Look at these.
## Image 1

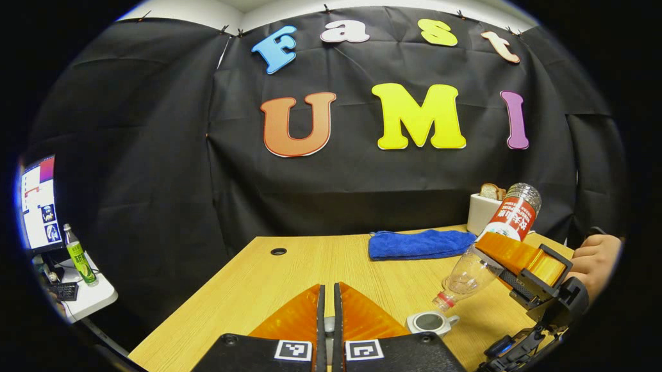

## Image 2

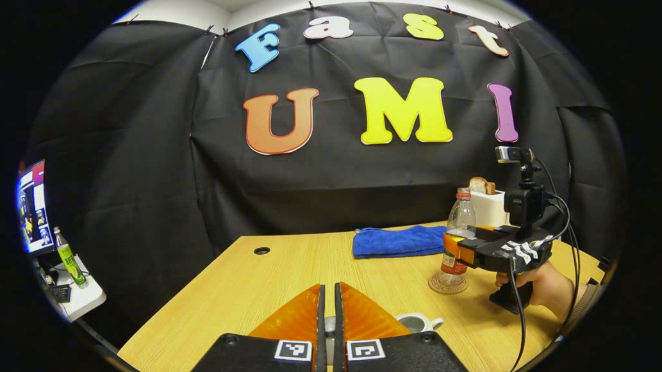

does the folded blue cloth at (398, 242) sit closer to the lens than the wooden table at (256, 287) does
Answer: no
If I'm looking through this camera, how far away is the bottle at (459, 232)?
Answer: 294 millimetres
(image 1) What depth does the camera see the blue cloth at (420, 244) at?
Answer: 518 millimetres
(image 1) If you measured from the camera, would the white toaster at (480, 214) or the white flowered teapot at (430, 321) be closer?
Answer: the white flowered teapot
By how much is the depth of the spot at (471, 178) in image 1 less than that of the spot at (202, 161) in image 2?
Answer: 97 millimetres
